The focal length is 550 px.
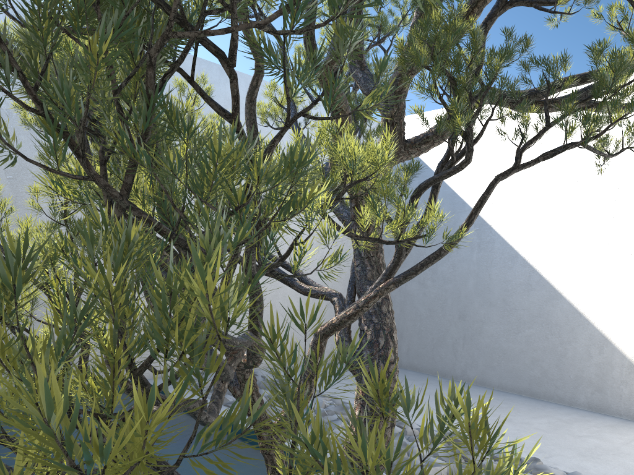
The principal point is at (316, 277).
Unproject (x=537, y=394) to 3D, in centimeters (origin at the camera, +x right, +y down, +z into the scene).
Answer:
(193, 103, 480)

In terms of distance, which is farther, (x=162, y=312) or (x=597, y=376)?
(x=597, y=376)

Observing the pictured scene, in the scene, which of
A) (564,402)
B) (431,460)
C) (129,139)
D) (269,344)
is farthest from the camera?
(564,402)

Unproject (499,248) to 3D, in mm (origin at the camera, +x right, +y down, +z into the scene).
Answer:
(1707, -265, 5127)

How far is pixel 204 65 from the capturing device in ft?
15.5

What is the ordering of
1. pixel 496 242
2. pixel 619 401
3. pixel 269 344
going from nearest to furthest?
pixel 269 344 < pixel 619 401 < pixel 496 242

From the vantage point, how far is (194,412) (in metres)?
0.66

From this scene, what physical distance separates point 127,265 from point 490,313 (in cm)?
516

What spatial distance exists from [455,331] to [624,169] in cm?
207

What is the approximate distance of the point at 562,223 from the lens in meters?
4.70

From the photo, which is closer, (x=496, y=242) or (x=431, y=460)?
(x=431, y=460)

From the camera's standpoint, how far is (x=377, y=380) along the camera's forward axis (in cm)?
33

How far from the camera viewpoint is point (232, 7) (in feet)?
1.41

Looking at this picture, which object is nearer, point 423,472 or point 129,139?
point 423,472

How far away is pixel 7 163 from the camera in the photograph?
12.4 feet

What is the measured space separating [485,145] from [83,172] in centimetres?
525

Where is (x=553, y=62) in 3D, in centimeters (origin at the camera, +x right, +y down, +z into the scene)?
(60, -55, 139)

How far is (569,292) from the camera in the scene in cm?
463

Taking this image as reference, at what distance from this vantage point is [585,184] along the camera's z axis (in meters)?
4.57

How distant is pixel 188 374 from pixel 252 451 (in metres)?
3.04

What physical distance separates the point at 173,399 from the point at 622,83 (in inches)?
58.5

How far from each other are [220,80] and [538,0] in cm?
369

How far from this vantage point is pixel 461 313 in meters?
5.40
